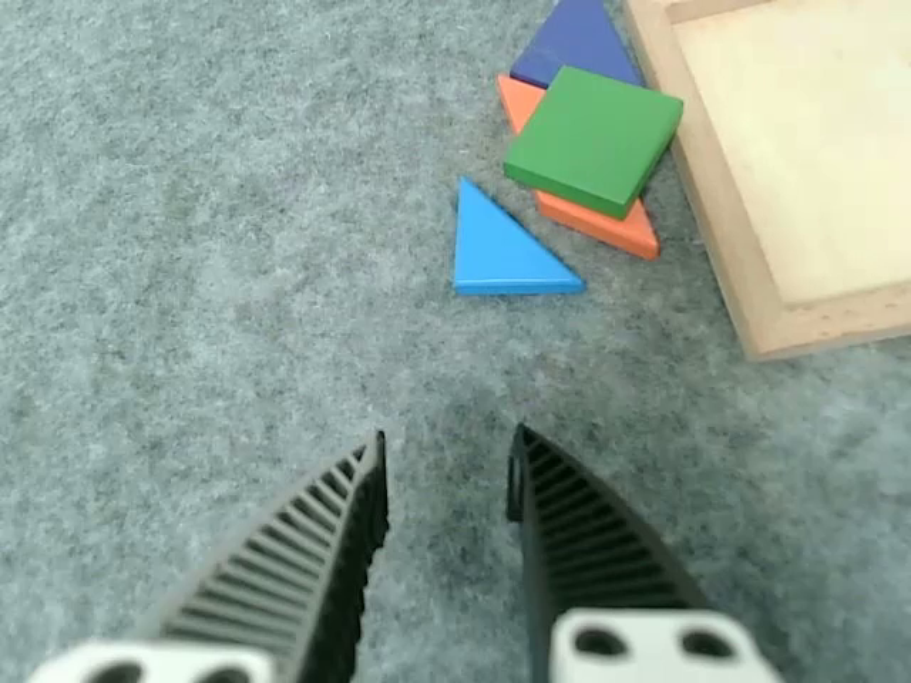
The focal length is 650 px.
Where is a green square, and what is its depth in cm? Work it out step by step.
Position in the image: (595, 135)
Opposite edges: (532, 116), (655, 161)
Apparent span = √((655 - 532)² + (161 - 116)²) = 131 px
True span ≈ 3.3 cm
Distance = focal length × true span / apparent span = 650 × 3.3 / 131 = 16.4 cm
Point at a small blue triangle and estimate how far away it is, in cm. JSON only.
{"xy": [501, 259], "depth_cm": 16.1}
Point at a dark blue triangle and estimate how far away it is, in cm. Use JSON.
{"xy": [577, 36], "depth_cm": 18.4}
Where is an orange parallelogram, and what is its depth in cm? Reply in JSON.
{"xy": [631, 234], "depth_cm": 15.8}
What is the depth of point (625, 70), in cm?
17.8
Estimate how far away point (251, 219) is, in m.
0.179
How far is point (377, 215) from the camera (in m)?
0.176
